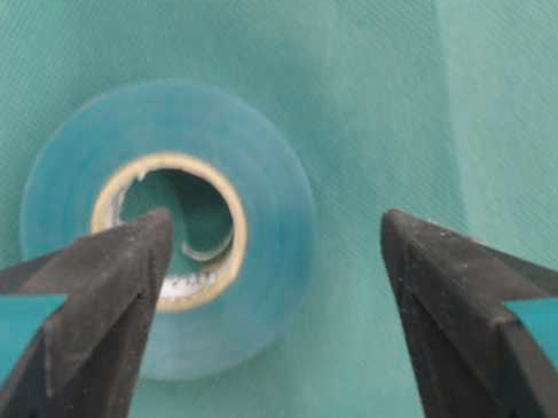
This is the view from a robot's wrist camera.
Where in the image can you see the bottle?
not in view
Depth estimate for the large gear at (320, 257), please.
not in this picture
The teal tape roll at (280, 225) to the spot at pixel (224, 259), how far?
2.1 cm
